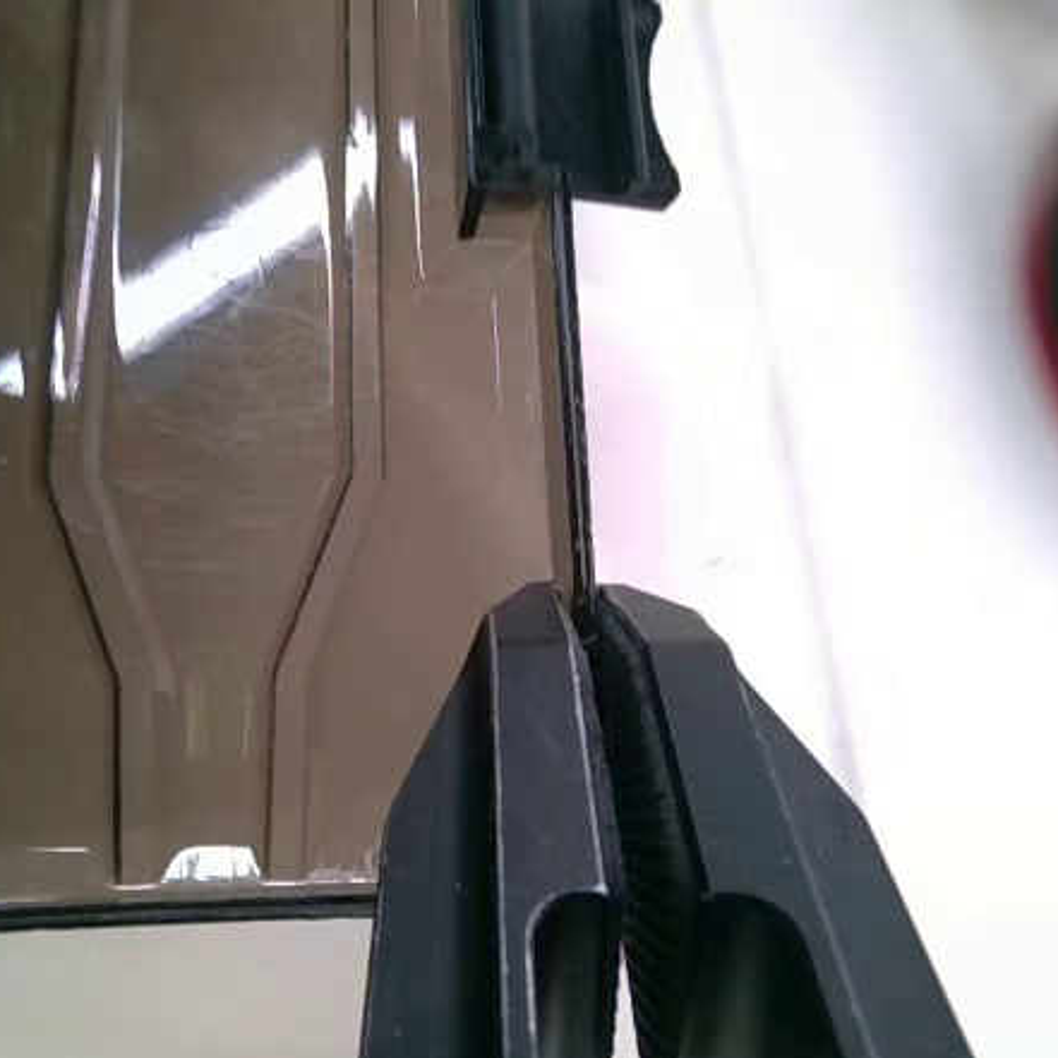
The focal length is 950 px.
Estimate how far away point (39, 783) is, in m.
0.11
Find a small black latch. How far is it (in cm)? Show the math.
Location: (562, 97)
Edge pixels: (471, 110), (651, 110)
Size in the image = 651 − 471 = 180 px
Physical size ≈ 2.2 cm
Depth = focal length × physical size ÷ size in the image = 950 × 2.2 ÷ 180 = 11.6 cm
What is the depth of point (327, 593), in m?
0.12
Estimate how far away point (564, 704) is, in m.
0.07
